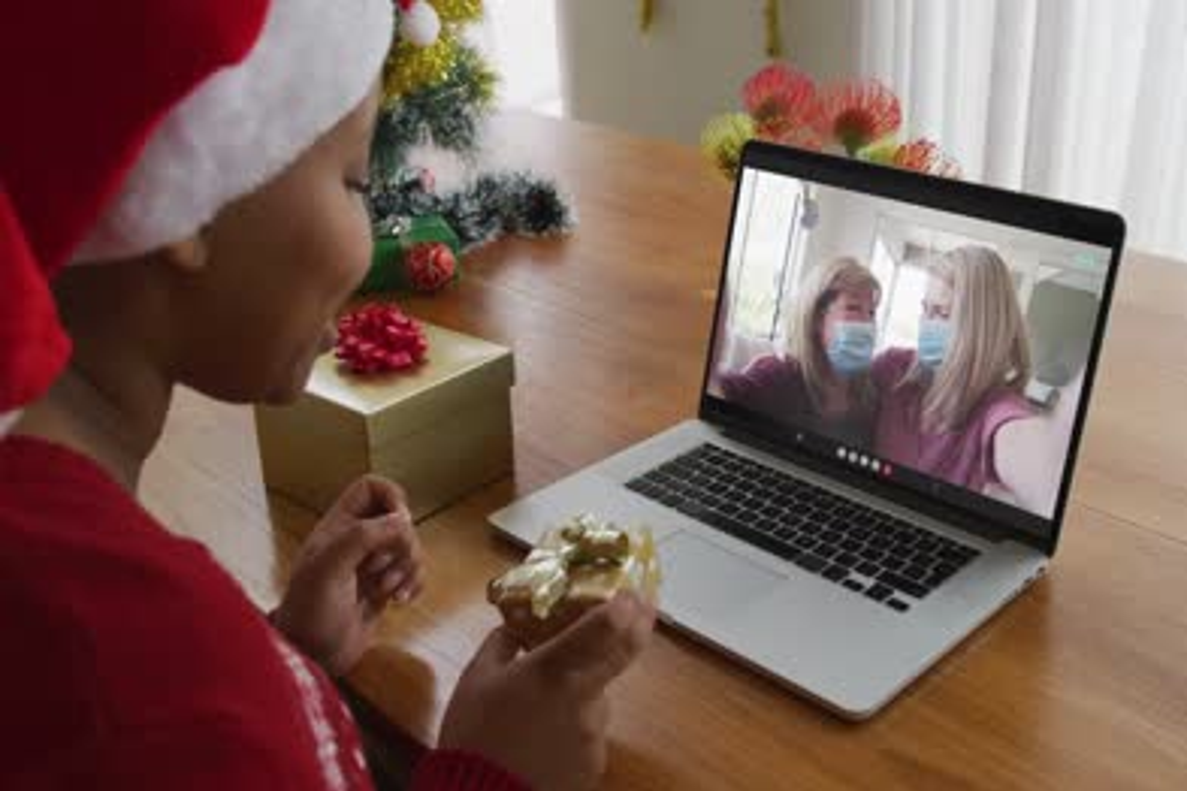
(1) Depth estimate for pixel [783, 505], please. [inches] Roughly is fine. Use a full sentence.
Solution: In this image, the depth of pixel [783, 505] is roughly 62 in.
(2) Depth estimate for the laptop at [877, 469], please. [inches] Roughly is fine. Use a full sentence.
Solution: In this image, the depth of the laptop at [877, 469] is roughly 62 in.
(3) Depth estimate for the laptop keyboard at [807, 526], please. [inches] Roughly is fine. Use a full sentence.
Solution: In this image, the depth of the laptop keyboard at [807, 526] is roughly 61 in.
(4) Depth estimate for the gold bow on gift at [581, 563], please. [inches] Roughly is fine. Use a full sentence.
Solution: In this image, the depth of the gold bow on gift at [581, 563] is roughly 55 in.
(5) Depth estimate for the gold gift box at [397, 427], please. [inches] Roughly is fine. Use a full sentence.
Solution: In this image, the depth of the gold gift box at [397, 427] is roughly 61 in.
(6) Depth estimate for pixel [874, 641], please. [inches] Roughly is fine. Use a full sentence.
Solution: In this image, the depth of pixel [874, 641] is roughly 56 in.
